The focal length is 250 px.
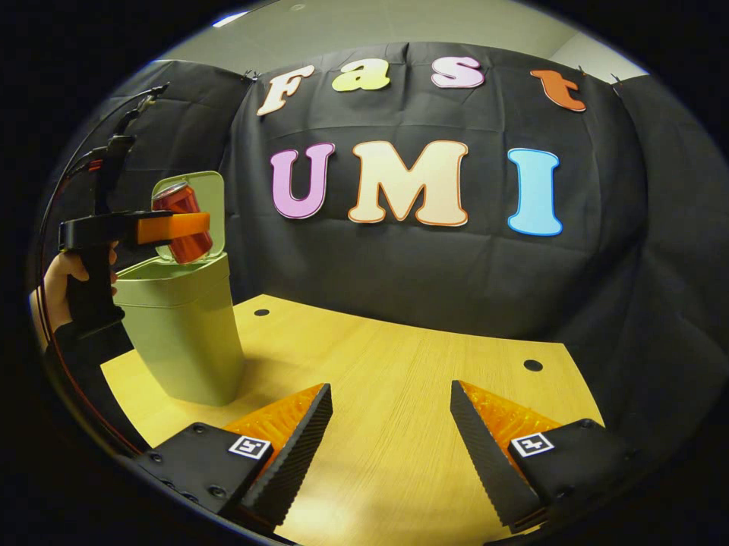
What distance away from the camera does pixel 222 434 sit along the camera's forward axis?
0.066 metres

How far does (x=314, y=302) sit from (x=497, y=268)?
0.605 m

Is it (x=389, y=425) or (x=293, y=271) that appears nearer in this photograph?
(x=389, y=425)

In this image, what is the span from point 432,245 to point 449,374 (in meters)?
0.385

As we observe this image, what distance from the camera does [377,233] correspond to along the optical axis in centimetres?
72.0

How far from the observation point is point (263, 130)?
2.648 ft

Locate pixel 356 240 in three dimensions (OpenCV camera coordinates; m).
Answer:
(-0.024, -0.112, 0.749)

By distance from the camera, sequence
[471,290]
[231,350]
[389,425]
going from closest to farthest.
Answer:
[389,425], [231,350], [471,290]

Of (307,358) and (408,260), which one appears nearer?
(307,358)

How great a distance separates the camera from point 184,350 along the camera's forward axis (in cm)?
28.5

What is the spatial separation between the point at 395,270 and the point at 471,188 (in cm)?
34.2

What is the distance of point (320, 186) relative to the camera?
765 mm

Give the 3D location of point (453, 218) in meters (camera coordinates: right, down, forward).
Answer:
(0.235, -0.173, 0.626)

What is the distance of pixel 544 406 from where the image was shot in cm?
32.4

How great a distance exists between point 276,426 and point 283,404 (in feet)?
0.073

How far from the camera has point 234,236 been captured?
90.5 centimetres

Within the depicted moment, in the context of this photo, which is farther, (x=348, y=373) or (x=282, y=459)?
(x=348, y=373)

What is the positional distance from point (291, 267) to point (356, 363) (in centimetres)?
49.4

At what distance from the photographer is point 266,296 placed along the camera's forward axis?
35.81 inches

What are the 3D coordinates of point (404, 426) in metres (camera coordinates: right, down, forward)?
(0.060, 0.282, 0.331)

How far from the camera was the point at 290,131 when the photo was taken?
30.43 inches

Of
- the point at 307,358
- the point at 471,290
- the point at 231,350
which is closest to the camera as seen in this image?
the point at 231,350

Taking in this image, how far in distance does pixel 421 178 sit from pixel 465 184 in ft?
0.399
